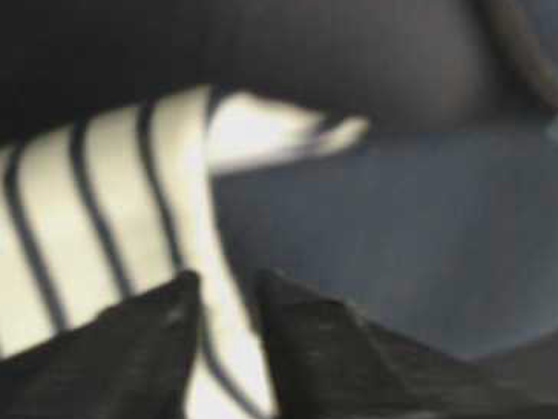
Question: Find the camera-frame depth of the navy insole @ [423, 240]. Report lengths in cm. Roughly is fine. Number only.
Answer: 30

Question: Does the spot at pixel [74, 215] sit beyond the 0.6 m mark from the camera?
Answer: No

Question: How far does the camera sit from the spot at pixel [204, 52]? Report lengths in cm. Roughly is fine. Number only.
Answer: 31

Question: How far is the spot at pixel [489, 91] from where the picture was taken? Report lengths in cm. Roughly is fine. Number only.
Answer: 33

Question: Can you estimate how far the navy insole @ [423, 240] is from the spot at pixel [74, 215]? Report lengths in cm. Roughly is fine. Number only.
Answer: 11

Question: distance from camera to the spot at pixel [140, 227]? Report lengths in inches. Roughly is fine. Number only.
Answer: 11

